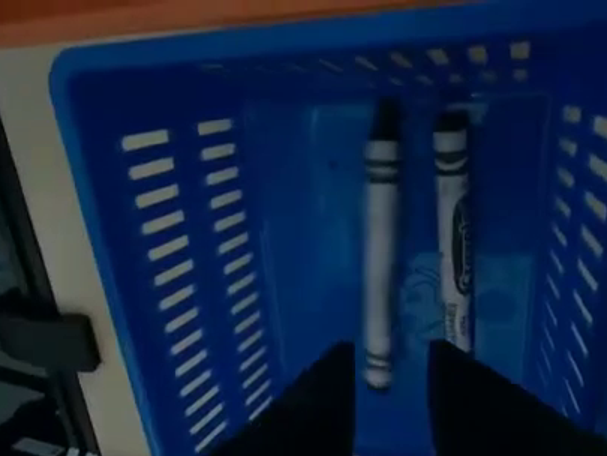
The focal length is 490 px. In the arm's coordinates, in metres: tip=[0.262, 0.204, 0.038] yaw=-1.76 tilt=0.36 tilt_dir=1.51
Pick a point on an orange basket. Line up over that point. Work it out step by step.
Orange basket: pixel (5, 23)
Spot straight below the gripper: (433, 277)
Offset right in the image ≈ -0.077 m
Offset up in the image ≈ 0.068 m
Image right, in the arm's axes = (cos(yaw), sin(yaw)) = (cos(-1.76), sin(-1.76)) = (-0.188, -0.982)
Image up, in the arm's axes = (-sin(yaw), cos(yaw)) = (0.982, -0.188)
Move = offset right × image right + offset up × image up = -0.077 × (-0.188, -0.982) + 0.068 × (0.982, -0.188) = (0.081, 0.063) m
Target = tip + move = (0.262, 0.204) + (0.081, 0.063) = (0.343, 0.267) m
Length of the move = √(0.081² + 0.063²) = 0.103 m
Lined up to begin with (within 0.02 m)? 0.103 ≥ 0.02, so no
